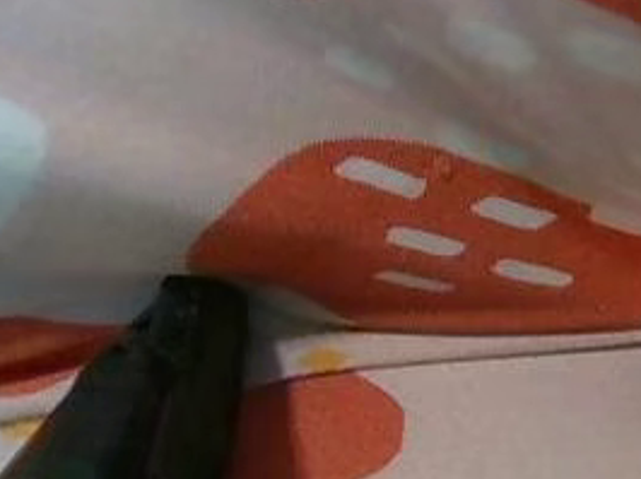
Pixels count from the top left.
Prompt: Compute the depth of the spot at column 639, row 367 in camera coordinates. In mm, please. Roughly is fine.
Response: 104 mm

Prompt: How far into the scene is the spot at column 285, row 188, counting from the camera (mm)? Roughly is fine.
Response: 90 mm

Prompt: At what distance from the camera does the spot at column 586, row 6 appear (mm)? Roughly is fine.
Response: 70 mm

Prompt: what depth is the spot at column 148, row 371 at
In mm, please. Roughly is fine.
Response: 87 mm

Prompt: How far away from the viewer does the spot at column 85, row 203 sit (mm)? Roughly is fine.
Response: 89 mm

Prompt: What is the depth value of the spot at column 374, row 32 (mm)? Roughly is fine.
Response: 77 mm

